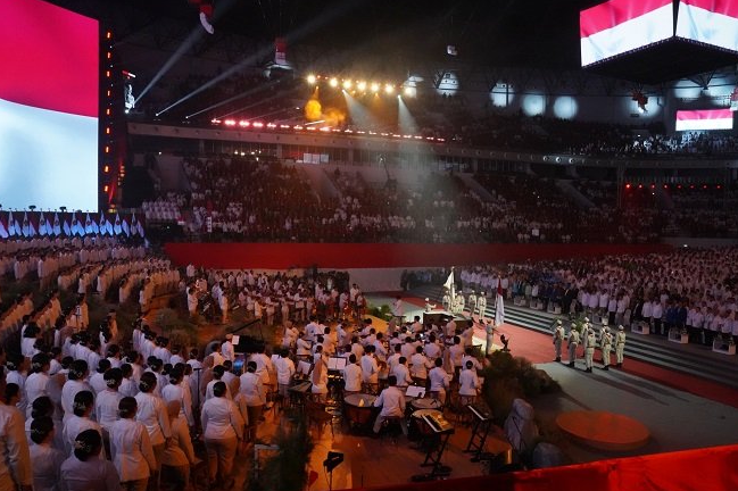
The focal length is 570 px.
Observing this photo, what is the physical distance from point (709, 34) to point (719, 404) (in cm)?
1553

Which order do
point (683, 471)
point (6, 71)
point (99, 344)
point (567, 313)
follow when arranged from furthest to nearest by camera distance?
point (567, 313), point (6, 71), point (99, 344), point (683, 471)

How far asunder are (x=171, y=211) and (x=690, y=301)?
23.0 metres

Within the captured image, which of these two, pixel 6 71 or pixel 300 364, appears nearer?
pixel 300 364

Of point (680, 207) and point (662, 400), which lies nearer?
point (662, 400)

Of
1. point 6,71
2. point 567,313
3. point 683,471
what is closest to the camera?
point 683,471

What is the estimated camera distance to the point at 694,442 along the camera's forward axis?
10588 millimetres

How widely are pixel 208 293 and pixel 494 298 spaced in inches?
529

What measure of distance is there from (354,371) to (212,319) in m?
9.00

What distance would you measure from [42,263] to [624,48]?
22594mm

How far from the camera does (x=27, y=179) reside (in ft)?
67.9

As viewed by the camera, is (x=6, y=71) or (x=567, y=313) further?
(x=567, y=313)

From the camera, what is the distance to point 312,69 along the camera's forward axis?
4224 cm

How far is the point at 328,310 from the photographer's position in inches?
849

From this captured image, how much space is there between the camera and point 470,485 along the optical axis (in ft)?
15.5

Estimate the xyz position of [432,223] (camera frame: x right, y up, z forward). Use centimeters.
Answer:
(396, 138, 3556)

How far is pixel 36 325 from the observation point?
10334 mm

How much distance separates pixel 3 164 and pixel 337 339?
1349 centimetres

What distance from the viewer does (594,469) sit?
16.8 ft

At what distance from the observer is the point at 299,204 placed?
32.3 meters

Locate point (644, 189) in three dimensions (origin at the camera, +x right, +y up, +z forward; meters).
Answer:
(23.33, 4.77, 48.50)

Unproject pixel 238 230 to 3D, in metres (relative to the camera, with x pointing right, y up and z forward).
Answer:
(-6.26, 0.73, 27.32)

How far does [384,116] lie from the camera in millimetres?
46152
